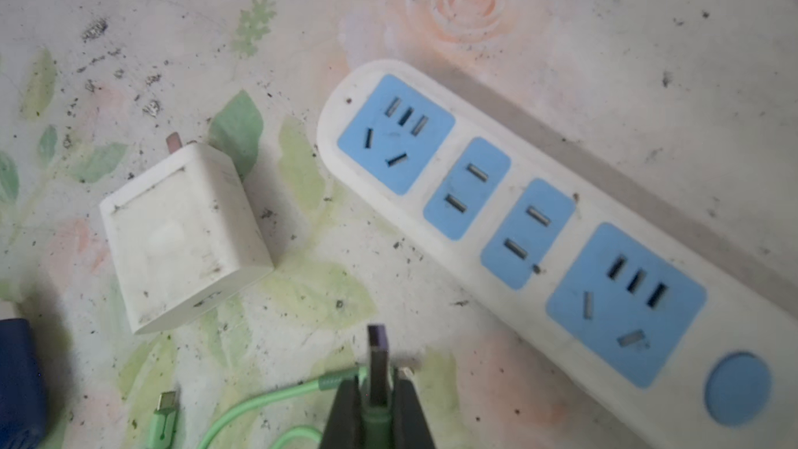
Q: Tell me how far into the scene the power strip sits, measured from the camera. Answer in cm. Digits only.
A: 10.7
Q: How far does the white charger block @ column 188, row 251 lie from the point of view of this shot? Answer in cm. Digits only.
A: 15.4
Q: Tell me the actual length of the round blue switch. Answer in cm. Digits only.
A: 2.1
